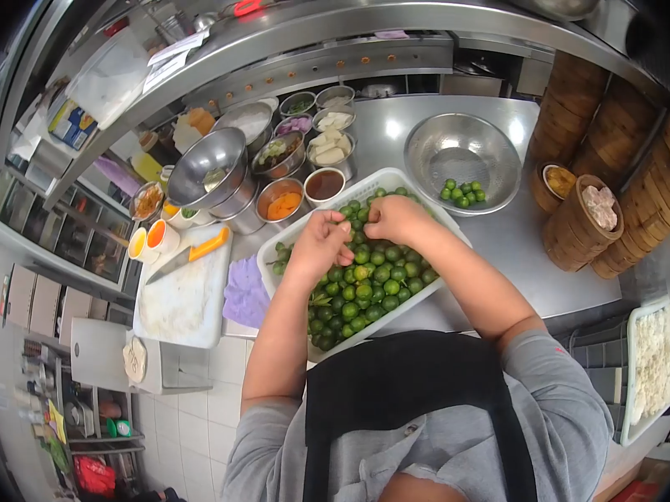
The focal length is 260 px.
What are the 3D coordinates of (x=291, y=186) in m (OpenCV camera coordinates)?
(-0.106, -0.159, 0.617)

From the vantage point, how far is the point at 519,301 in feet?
0.963

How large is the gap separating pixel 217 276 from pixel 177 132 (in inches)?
17.57

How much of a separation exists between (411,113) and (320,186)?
128.0cm

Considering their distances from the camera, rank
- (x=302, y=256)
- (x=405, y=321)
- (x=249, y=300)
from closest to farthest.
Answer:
(x=302, y=256), (x=405, y=321), (x=249, y=300)

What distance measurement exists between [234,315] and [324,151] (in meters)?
0.448

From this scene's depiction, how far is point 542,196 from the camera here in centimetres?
47.4

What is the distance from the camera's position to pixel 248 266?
613 mm

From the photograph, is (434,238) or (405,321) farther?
(405,321)

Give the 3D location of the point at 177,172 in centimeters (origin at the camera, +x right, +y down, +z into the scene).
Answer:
(-37.9, -19.2, 51.8)

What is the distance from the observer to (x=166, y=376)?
1.478m

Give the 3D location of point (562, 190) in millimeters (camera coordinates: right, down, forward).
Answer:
(545, -152, 424)

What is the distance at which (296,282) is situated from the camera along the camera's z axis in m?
0.332

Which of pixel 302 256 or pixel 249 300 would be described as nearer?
pixel 302 256

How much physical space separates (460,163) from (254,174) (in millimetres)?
496

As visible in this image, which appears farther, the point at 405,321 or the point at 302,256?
the point at 405,321

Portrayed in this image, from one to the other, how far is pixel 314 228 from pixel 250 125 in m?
0.484

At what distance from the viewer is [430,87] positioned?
168.5cm

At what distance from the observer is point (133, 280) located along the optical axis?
4.099 ft

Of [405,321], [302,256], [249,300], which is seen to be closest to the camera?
[302,256]

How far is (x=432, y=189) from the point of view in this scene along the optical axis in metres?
0.537

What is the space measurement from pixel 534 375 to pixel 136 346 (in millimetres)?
1660

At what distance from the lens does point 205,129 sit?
2.051 ft
